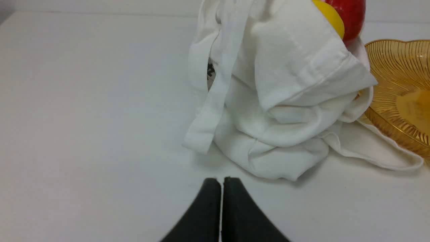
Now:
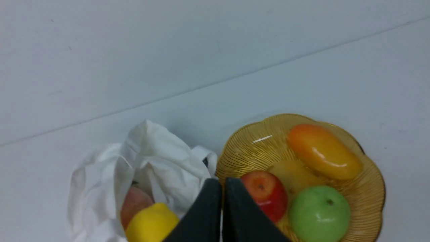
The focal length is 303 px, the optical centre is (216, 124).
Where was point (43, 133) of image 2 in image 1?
[156, 15]
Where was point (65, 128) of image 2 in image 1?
[178, 17]
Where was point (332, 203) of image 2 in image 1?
out of view
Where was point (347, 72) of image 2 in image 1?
out of view
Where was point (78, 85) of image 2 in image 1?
out of view
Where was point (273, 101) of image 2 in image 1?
hidden
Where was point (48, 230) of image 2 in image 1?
[142, 71]
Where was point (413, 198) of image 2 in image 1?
out of view
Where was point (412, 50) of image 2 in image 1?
out of view
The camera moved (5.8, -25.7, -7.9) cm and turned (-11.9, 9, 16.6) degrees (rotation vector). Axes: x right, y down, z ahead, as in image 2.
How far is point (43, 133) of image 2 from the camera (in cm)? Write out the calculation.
Same point in image 1: (156, 15)
Lens distortion: small
Corrected for the turn = (156, 15) rotated by (11.9, -9, -16.6) degrees = (52, -37)
Parallax in y = -37 - 133 = -170 px
Pixels from centre = -37 - 124 = -161 px
Depth = (focal length × move down - pixels from centre × move ahead) / parallax = (303 × (-25.7) - (-161) × (-7.9)) / (-170) = (-7787.1 - 1271.9) / (-170) = -9059 / (-170) = 53.3 cm
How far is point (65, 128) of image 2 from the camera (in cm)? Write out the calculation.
Same point in image 1: (178, 17)
Lens distortion: small
Corrected for the turn = (178, 17) rotated by (11.9, -9, -16.6) degrees = (78, -41)
Parallax in y = -41 - 128 = -169 px
Pixels from centre = -41 - 124 = -165 px
Depth = (focal length × move down - pixels from centre × move ahead) / parallax = (303 × (-25.7) - (-165) × (-7.9)) / (-169) = (-7787.1 - 1303.5) / (-169) = -9090.6 / (-169) = 53.8 cm
